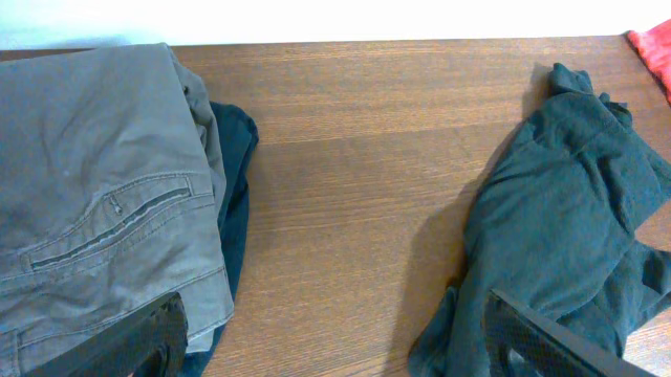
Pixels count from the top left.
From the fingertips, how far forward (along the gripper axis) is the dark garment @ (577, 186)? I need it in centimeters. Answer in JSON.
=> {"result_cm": 30.3}
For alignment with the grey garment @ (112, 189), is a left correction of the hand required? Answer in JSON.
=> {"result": true}
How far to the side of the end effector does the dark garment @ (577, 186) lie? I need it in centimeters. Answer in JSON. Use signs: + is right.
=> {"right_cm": 29.5}
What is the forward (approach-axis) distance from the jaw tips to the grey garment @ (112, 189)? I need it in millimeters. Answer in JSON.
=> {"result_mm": 159}
